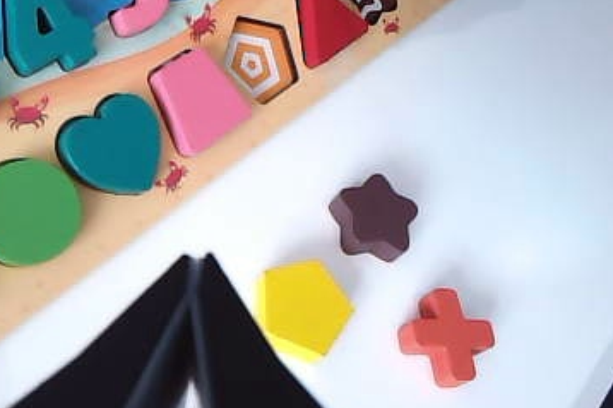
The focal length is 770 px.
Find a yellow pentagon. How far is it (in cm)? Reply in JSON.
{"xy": [302, 309], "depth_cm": 27.5}
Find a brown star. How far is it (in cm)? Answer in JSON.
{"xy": [374, 216], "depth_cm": 30.3}
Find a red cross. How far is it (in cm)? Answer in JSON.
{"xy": [451, 336], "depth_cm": 30.2}
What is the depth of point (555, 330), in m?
0.351
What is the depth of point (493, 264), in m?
0.352
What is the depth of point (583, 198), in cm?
38.7
